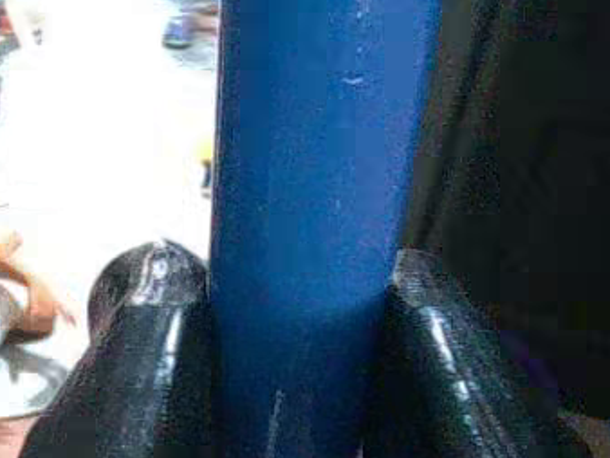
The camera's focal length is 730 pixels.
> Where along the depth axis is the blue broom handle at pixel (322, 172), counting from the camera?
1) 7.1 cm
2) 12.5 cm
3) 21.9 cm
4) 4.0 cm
1) 7.1 cm
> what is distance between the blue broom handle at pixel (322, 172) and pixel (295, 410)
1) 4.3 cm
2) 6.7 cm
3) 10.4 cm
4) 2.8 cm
4) 2.8 cm
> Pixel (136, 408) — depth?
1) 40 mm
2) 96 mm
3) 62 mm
3) 62 mm
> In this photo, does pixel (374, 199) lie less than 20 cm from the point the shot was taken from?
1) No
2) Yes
2) Yes
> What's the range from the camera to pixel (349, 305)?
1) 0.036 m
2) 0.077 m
2) 0.077 m
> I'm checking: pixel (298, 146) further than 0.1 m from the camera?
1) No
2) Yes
1) No
